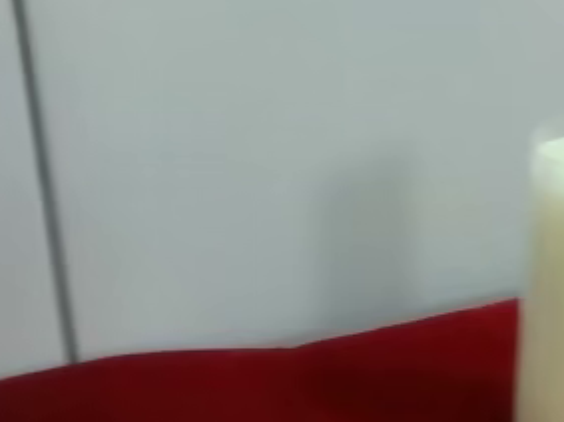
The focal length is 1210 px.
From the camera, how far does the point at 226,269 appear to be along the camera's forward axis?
60.7 cm

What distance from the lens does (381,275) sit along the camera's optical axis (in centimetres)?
64.1

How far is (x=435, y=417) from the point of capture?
56.7 centimetres

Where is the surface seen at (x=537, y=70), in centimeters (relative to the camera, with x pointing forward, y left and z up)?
(60.5, -12.8, 7.1)

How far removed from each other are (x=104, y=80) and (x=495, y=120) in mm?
202

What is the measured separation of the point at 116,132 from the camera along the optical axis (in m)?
0.548

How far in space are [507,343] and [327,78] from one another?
0.165 metres

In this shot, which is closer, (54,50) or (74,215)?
(54,50)

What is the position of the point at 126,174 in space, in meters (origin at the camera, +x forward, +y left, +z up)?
(0.561, 0.071, 0.017)

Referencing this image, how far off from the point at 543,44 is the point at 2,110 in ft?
0.857

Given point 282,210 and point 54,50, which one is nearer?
point 54,50

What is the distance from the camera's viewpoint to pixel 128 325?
0.606 metres

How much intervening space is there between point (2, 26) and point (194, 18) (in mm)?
80

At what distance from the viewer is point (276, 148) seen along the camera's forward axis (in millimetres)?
579

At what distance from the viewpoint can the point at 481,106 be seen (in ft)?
1.984

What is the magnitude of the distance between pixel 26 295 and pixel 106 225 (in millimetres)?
50

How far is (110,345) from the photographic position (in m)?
0.609

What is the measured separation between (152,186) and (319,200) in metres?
0.086

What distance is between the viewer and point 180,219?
0.583 m

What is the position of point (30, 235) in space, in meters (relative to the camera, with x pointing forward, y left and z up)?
(0.562, 0.113, -0.011)

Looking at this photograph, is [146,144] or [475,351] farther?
[475,351]
